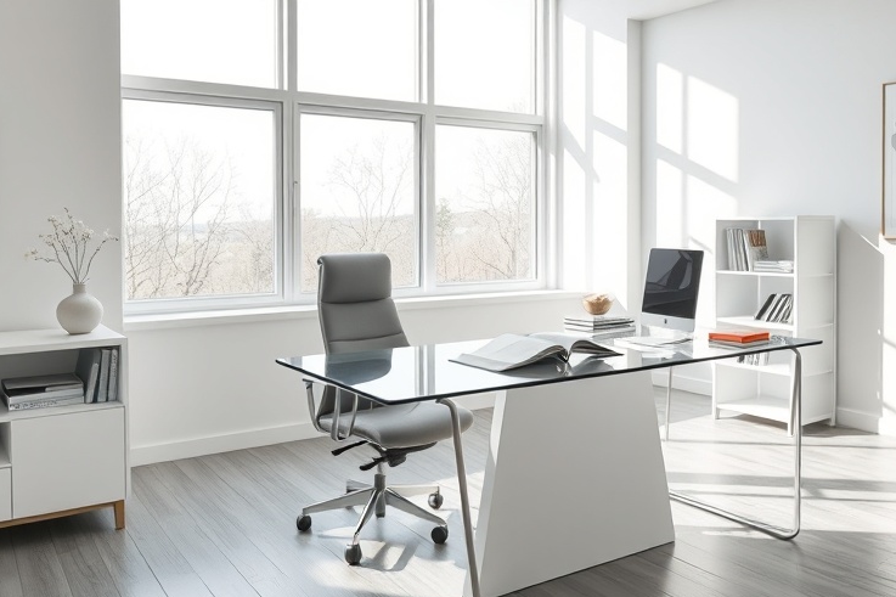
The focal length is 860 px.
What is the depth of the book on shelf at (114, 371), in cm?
360.5
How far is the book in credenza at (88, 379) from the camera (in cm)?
366.4
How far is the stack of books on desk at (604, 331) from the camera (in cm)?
367.8
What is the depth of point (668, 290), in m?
3.99
